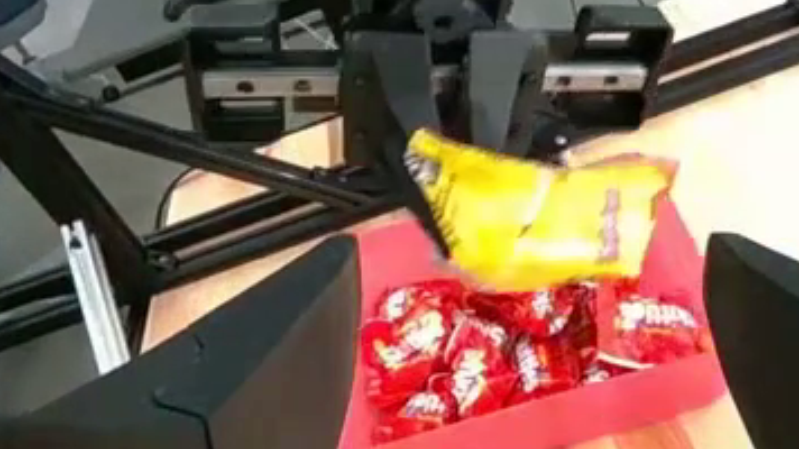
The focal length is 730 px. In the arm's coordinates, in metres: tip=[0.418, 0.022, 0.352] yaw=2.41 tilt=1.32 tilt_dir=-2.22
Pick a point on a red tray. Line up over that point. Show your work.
Red tray: pixel (526, 411)
Going straight down, the gripper lands: below the picture
Error right in the picture ≈ -0.067 m
Error up in the picture ≈ 0.174 m
Picture right, in the arm's axes = (cos(yaw), sin(yaw)) = (cos(2.41), sin(2.41)) = (-0.744, 0.668)
Picture up, in the arm's axes = (-sin(yaw), cos(yaw)) = (-0.668, -0.744)
Move = error right × picture right + error up × picture up = -0.067 × (-0.744, 0.668) + 0.174 × (-0.668, -0.744) = (-0.066, -0.174) m
Target = tip + move = (0.418, 0.022) + (-0.066, -0.174) = (0.352, -0.152) m
Length of the move = √((-0.066)² + (-0.174)²) = 0.186 m
Lined up before moving (within 0.02 m)? 0.186 ≥ 0.02, so no
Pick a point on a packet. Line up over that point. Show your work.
Packet: pixel (544, 221)
Going straight down, the gripper lands: below the picture
Error right in the picture ≈ -0.007 m
Error up in the picture ≈ 0.063 m
Picture right, in the arm's axes = (cos(yaw), sin(yaw)) = (cos(2.41), sin(2.41)) = (-0.744, 0.668)
Picture up, in the arm's axes = (-sin(yaw), cos(yaw)) = (-0.668, -0.744)
Move = error right × picture right + error up × picture up = -0.007 × (-0.744, 0.668) + 0.063 × (-0.668, -0.744) = (-0.037, -0.052) m
Target = tip + move = (0.418, 0.022) + (-0.037, -0.052) = (0.381, -0.030) m
Length of the move = √((-0.037)² + (-0.052)²) = 0.064 m
Lined up before moving (within 0.02 m)? 0.064 ≥ 0.02, so no
